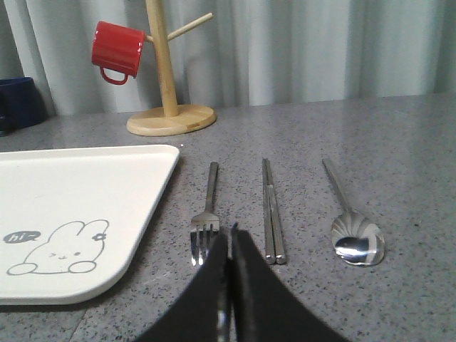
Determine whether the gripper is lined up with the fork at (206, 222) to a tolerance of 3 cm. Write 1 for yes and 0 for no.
0
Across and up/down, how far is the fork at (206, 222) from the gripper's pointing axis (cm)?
left by 1.9 cm and down by 7.4 cm
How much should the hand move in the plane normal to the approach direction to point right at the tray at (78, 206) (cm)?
left by 15.0 cm and down by 9.2 cm
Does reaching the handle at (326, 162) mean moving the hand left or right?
right
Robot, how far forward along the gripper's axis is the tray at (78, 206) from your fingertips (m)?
0.212 m
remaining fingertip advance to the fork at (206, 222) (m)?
0.150 m
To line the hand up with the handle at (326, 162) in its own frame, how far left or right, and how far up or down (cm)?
right by 11.0 cm and down by 6.9 cm
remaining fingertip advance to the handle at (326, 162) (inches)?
11.0 in
